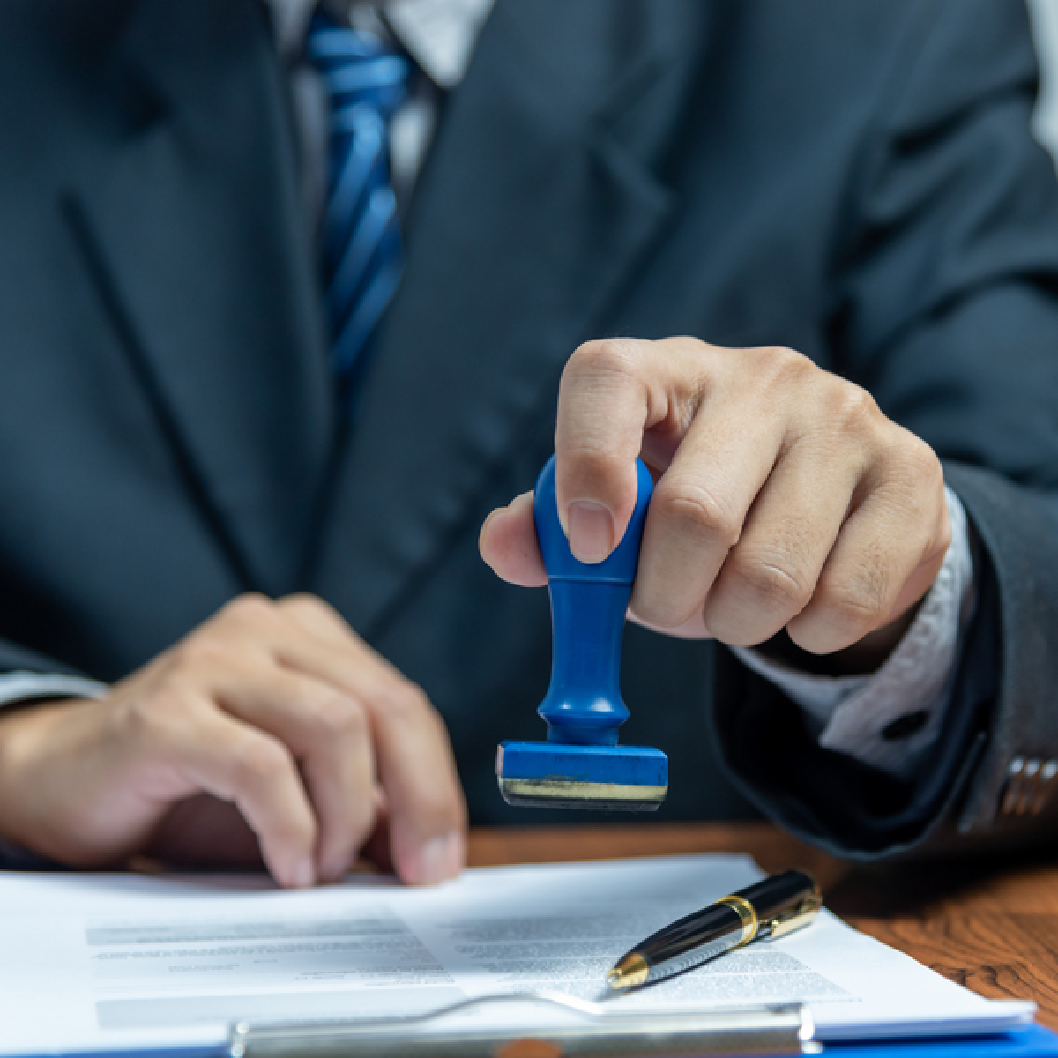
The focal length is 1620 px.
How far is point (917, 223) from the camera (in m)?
0.747
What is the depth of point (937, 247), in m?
0.726
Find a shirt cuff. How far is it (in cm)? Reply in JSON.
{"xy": [903, 678], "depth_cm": 50.6}
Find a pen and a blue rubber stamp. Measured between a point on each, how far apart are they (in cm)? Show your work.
Pen: pixel (722, 928), depth ≈ 41.9 cm
Blue rubber stamp: pixel (584, 678), depth ≈ 41.9 cm
Gap across the image ≈ 7.4 cm
Depth gap = 41.9 − 41.9 = 0.0 cm
Straight-line distance = √(gap across the image² + depth gap²) = √(7.4² + 0.0²) = 7.4 cm
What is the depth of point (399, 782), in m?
0.521
